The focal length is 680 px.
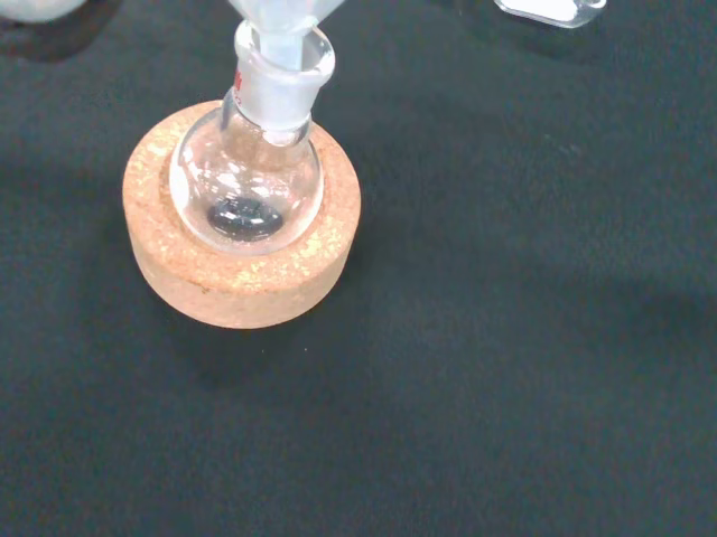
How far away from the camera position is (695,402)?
0.847ft

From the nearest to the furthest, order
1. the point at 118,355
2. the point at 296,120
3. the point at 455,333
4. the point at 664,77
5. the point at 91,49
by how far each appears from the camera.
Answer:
1. the point at 296,120
2. the point at 118,355
3. the point at 455,333
4. the point at 91,49
5. the point at 664,77

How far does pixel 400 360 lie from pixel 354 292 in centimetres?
3.0

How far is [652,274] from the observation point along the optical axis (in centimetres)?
28.2

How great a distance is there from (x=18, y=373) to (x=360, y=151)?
0.492 feet

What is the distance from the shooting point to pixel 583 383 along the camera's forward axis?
0.829 feet

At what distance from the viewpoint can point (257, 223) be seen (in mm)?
217

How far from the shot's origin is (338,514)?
215mm

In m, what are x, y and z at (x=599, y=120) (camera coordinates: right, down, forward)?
(0.110, -0.069, 0.318)

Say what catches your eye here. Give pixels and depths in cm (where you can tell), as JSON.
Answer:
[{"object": "cork ring", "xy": [247, 280]}, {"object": "small round-bottom flask", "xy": [253, 191], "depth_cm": 21.3}]

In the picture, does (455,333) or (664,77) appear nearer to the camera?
(455,333)

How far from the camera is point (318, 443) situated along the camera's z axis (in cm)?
22.4

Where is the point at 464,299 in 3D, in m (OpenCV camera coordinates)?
(0.039, 0.011, 0.260)

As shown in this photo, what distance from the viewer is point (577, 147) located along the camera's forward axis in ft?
1.008

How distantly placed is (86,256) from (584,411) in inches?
7.24

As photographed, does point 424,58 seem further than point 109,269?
Yes

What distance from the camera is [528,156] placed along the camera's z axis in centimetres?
29.9

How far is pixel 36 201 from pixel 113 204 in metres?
0.026
